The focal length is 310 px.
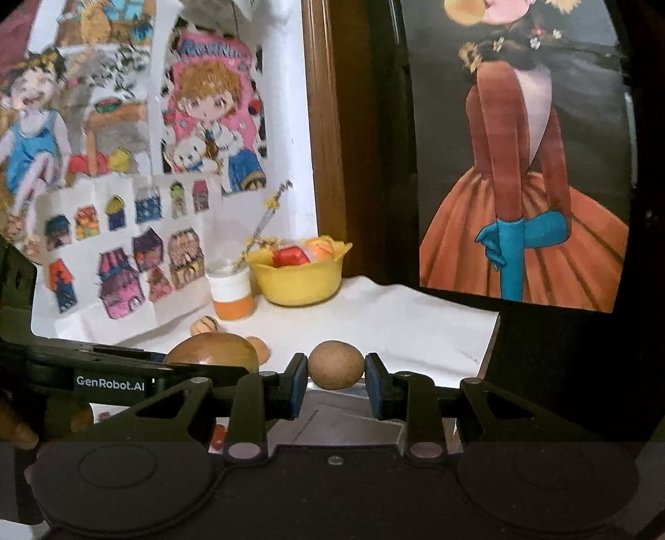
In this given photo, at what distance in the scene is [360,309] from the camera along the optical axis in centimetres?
58.3

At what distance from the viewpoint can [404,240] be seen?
2.838 feet

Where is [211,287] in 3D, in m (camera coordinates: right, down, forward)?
(-0.233, 0.002, 0.552)

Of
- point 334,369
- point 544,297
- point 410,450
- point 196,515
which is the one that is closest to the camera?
point 196,515

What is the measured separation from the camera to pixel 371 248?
81.5cm

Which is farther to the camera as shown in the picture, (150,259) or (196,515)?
(150,259)

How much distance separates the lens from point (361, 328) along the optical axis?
1.703ft

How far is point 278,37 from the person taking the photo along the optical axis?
57.9cm

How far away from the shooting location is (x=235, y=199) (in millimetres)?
601

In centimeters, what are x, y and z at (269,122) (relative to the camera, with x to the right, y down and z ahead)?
(-15.2, -37.8, 63.3)

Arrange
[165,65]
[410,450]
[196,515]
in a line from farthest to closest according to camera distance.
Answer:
[165,65]
[410,450]
[196,515]

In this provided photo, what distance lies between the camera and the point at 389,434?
289 mm

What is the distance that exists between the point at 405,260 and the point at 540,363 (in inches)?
20.52

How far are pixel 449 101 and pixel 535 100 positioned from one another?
0.228 metres

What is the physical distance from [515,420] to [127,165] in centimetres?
55.7

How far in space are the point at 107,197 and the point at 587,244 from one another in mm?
1012

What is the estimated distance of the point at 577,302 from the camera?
0.649m

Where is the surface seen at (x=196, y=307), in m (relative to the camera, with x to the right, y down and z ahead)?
(-0.268, 0.039, 0.559)

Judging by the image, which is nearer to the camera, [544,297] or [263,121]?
[263,121]

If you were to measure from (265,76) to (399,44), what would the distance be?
387mm

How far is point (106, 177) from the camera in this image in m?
0.365

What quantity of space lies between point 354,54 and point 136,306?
747 mm

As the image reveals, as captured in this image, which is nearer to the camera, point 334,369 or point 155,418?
point 155,418
